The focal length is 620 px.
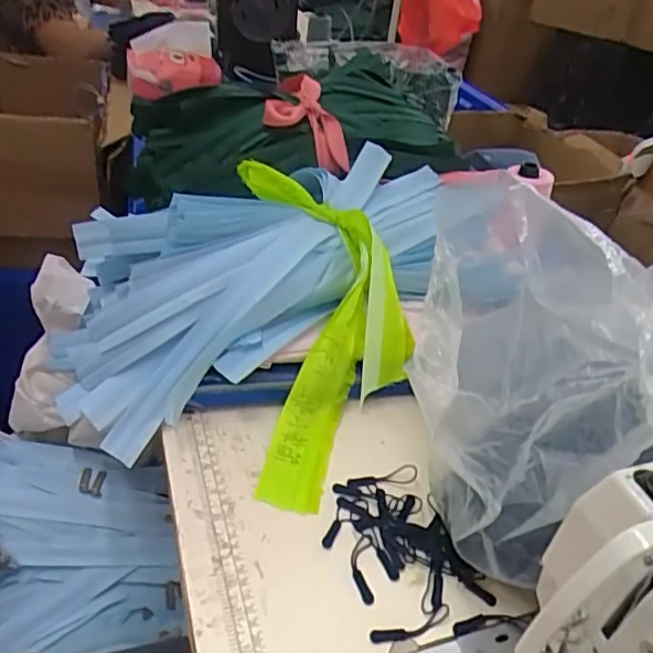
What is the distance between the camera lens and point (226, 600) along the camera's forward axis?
17.04 inches

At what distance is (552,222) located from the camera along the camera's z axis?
353 millimetres

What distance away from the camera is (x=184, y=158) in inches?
26.76

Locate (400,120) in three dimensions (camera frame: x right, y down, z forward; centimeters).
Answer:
(8.7, -24.0, 71.7)

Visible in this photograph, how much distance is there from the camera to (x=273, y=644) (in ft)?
1.357

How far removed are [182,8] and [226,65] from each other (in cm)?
43.0

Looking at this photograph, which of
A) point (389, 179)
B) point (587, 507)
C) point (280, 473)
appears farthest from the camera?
point (389, 179)

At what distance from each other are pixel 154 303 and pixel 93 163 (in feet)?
1.725

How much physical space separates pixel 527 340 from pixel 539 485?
7.85 inches

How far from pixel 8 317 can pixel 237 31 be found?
2.049ft

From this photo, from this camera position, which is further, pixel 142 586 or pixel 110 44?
pixel 110 44

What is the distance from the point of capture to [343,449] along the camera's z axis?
21.84 inches

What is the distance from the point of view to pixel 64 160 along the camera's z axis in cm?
94.0

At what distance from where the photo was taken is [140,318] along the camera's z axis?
1.682ft

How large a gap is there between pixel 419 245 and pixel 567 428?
30.6 cm

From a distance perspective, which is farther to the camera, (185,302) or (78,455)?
(78,455)

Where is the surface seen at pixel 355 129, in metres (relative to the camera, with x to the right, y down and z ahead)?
(0.032, -0.216, 0.674)

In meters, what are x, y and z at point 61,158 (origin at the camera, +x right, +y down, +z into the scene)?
(-0.406, -0.258, 0.943)

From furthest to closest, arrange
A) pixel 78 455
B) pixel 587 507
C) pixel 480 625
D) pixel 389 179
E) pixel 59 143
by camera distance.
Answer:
1. pixel 59 143
2. pixel 78 455
3. pixel 389 179
4. pixel 480 625
5. pixel 587 507

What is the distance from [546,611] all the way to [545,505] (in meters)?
0.142

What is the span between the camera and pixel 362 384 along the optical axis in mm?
578

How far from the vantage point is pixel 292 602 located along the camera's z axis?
1.429 ft
